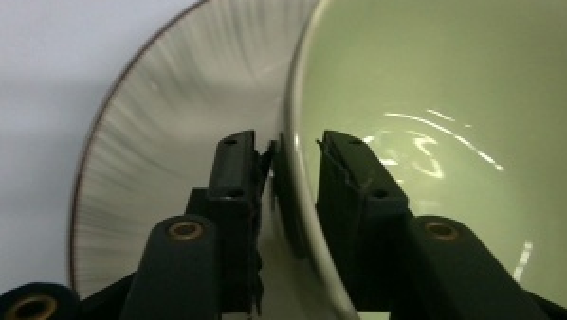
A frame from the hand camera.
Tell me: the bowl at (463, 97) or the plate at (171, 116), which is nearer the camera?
plate
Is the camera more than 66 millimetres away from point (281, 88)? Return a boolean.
true
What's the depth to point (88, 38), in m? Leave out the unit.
0.141
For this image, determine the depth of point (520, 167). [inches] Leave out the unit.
6.5
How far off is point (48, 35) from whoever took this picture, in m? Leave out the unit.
0.137
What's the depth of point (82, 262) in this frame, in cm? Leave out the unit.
9.2
